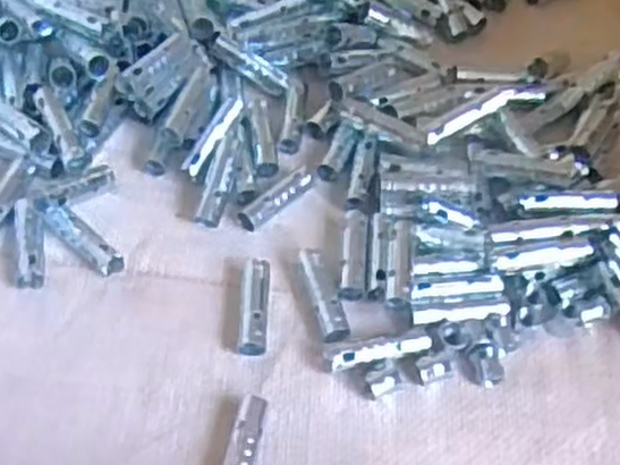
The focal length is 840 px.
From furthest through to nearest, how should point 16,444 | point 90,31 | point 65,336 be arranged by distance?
point 90,31, point 65,336, point 16,444

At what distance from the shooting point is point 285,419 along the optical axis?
11.70 inches

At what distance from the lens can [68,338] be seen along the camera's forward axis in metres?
0.31

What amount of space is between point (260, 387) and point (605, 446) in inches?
4.97

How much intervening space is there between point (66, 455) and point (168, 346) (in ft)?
0.18

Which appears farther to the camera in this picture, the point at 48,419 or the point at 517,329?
the point at 517,329

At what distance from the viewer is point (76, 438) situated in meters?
0.29

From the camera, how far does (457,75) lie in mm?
405

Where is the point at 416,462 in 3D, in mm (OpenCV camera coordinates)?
(37, 80, 292)

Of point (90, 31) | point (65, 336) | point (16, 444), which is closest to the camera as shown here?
point (16, 444)

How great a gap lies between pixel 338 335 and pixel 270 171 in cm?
8.4

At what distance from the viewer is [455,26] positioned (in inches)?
16.94

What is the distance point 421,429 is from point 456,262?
0.231ft

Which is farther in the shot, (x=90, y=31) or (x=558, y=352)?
(x=90, y=31)

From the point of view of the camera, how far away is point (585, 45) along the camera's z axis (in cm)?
43.9

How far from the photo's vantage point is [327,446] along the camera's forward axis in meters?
0.29

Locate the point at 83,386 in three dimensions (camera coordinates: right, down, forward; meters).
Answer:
(-0.082, 0.055, 0.300)

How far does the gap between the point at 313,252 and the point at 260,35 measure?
0.12 metres

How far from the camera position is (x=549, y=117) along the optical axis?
397 mm

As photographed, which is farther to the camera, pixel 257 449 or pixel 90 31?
pixel 90 31

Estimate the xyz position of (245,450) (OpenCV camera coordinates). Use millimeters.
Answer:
(-22, 73, 279)

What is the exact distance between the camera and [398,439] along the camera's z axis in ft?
0.97

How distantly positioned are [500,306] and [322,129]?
0.378 feet
